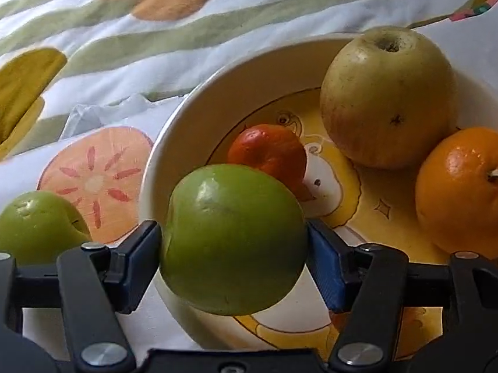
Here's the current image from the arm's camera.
Does the green apple near x=232, y=240 miss out on being the less distant of it and the small tangerine near x=267, y=152 from the lens?

no

In a depth map from this camera where larger values mean farther, would the yellow-green apple near x=389, y=93 have a larger value than the green apple near x=232, y=240?

yes

Suppose the yellow-green apple near x=389, y=93 gets bumped rightward in the photo. Does that move it toward the centre?

no

Sorting the yellow-green apple near x=389, y=93 and the green apple near x=232, y=240 by pixel x in descending order, which comes first, the green apple near x=232, y=240 or the yellow-green apple near x=389, y=93?

the yellow-green apple

